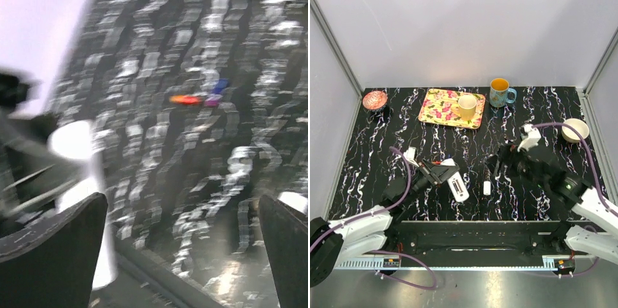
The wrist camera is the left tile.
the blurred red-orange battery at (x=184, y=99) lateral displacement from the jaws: right by 0.005 m
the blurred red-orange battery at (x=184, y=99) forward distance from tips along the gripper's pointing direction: 0.299 m
